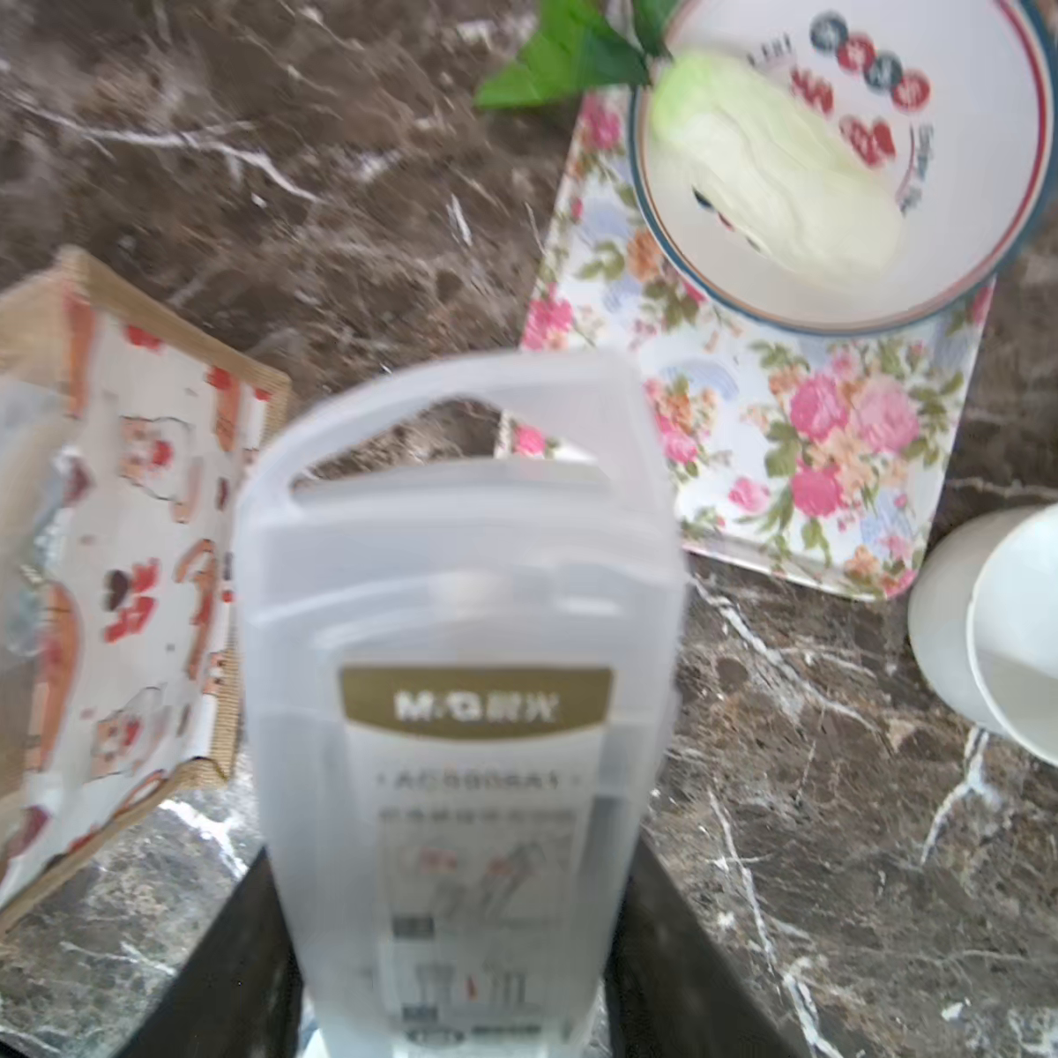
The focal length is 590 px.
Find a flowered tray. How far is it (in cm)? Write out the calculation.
Pixel: (806, 428)
Endpoints: (537, 283), (960, 409)
Size in the image = sqrt((960 - 537)^2 + (409 - 283)^2) = 441 px
Physical size ≈ 21.6 cm
Depth = focal length * physical size / size in the image = 590 * 21.6 / 441 = 28.9 cm
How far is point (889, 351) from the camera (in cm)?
30.3
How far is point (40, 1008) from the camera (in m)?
0.346
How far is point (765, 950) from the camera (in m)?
0.304
